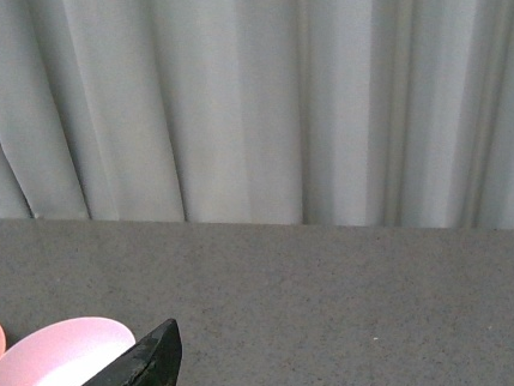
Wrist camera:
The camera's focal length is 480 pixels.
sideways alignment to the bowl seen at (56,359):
Left: 266 millimetres
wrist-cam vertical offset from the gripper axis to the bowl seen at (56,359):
Down: 266 millimetres
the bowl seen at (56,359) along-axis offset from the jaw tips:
247 millimetres
